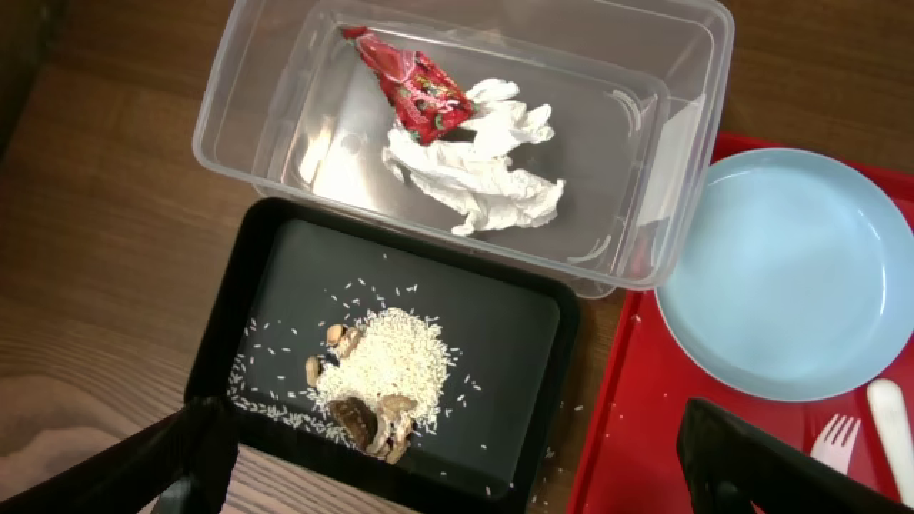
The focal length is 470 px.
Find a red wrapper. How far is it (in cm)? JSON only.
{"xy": [433, 106], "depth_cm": 36.3}
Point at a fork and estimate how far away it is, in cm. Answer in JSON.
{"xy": [833, 447], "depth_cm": 33.3}
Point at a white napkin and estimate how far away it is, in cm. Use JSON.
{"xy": [506, 199], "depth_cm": 34.9}
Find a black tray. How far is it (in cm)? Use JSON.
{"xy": [306, 252], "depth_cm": 39.2}
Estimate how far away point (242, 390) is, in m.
0.386
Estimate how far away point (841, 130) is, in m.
0.364
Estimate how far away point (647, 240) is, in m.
0.303
